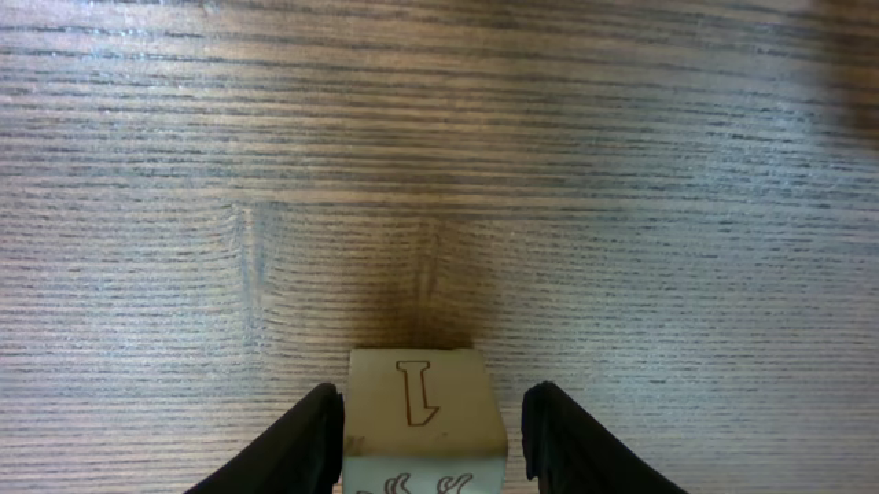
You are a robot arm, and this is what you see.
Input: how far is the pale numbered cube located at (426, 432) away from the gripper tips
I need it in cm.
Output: about 1.2 centimetres
